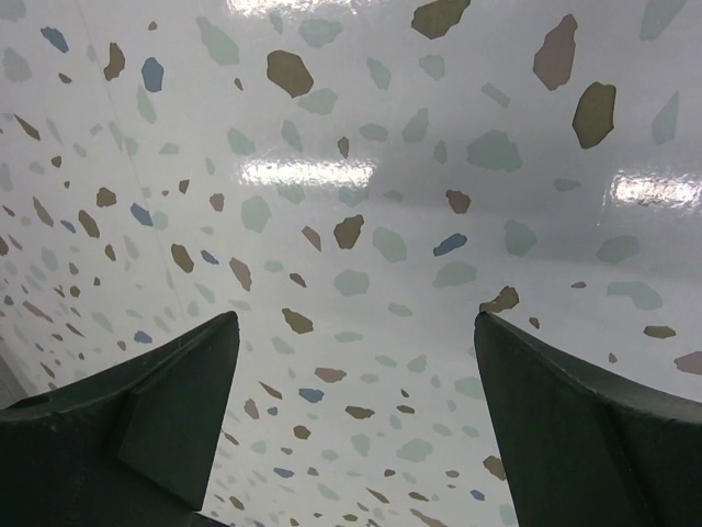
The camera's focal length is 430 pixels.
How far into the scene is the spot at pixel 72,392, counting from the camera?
roughly 79 millimeters
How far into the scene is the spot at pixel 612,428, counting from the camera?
roughly 69 millimeters
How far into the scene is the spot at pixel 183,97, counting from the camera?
roughly 194 millimeters
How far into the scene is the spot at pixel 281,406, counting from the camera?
roughly 287 millimeters
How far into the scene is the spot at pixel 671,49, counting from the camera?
roughly 124 millimeters
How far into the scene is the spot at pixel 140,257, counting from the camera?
roughly 264 millimeters
